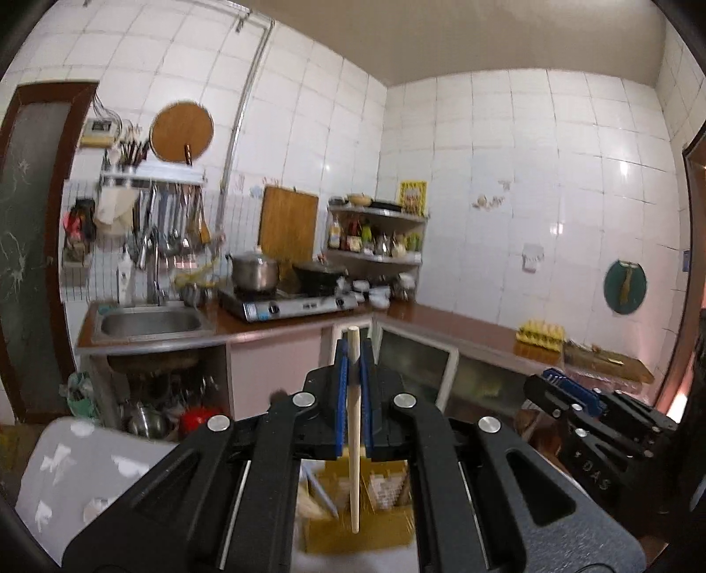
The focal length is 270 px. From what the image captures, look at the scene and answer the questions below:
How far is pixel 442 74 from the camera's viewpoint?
1739 mm

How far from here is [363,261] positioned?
216.0 cm

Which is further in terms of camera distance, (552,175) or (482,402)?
(552,175)

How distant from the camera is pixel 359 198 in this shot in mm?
1818

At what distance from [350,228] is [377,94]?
1.370m

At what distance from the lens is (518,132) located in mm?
1445

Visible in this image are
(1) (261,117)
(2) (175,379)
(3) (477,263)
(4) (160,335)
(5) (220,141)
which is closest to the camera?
(4) (160,335)

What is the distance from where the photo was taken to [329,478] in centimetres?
28.3

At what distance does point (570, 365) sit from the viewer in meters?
0.989

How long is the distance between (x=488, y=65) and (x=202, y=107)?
2041 mm

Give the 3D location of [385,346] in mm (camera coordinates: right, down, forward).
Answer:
(194, 392, 1600)

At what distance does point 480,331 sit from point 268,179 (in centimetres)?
157.1

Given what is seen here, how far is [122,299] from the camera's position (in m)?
0.973

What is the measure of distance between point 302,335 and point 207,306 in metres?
0.503

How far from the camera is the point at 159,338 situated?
2.493 ft

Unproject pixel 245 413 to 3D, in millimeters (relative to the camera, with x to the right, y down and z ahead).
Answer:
(-500, 620, 1097)

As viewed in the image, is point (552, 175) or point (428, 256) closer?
point (552, 175)

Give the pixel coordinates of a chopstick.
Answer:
(354, 441)
